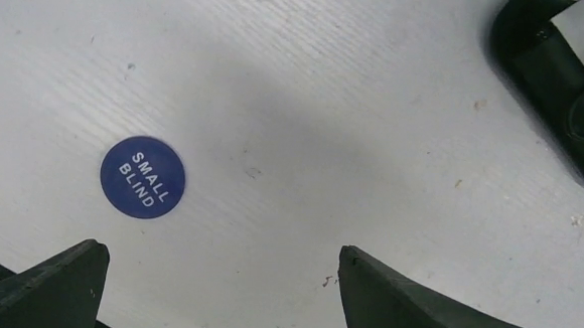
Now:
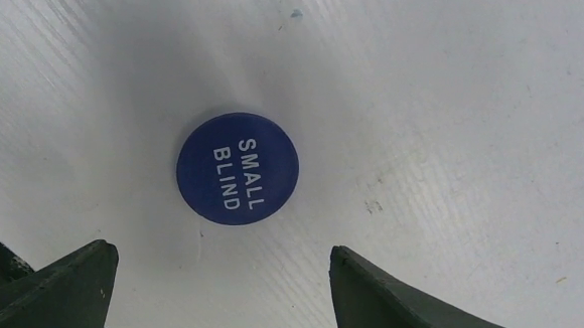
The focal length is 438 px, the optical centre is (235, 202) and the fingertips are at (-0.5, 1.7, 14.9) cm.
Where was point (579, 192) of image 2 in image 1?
[414, 105]
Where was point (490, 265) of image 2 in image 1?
[381, 189]
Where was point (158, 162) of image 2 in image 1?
[89, 187]
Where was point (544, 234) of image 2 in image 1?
[410, 149]
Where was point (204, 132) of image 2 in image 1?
[109, 158]
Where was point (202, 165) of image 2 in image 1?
[117, 181]
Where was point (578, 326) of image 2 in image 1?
[512, 222]
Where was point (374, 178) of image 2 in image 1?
[241, 150]
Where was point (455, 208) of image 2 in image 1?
[318, 152]
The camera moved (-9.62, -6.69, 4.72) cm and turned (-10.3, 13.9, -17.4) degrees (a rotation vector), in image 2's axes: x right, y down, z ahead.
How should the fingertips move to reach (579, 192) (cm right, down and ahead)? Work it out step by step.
In image 1: (414, 105)
Lens distortion: small
Corrected for the turn = (414, 105) rotated by (10.3, -13.9, 17.4) degrees = (337, 72)
Shift in x = 337 − 579 = -242 px
Pixels from centre = 337 − 235 = 102 px
Depth = (focal length × move right − pixels from centre × move ahead) / shift = (438 × (-9.62) − 102 × 4.72) / (-242) = (-4213.56 − 481.44) / (-242) = -4695 / (-242) = 19.4 cm
Right of the camera ≈ 15.5 cm
Down from the camera ≈ -0.5 cm
From the fingertips = (right, down, depth) − fingertips = (15.5, -0.5, 19.4) − (-0.5, 1.7, 14.9) = (16.0, -2.2, 4.5) cm
If I closed now, would that point be between the fingertips? no
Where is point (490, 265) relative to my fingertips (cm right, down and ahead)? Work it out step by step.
In image 1: (381, 189)
Lens distortion: small
Corrected for the turn = (381, 189) rotated by (10.3, -13.9, 17.4) degrees = (281, 140)
Shift in x = 281 − 490 = -209 px
Pixels from centre = 281 − 235 = 46 px
Depth = (focal length × move right − pixels from centre × move ahead) / shift = (438 × (-9.62) − 46 × 4.72) / (-209) = (-4213.56 − 217.12) / (-209) = -4430.68 / (-209) = 21.2 cm
Right of the camera ≈ 12.5 cm
Down from the camera ≈ 3.1 cm
From the fingertips = (right, down, depth) − fingertips = (12.5, 3.1, 21.2) − (-0.5, 1.7, 14.9) = (13.0, 1.4, 6.3) cm
If I closed now, would that point be between the fingertips? no
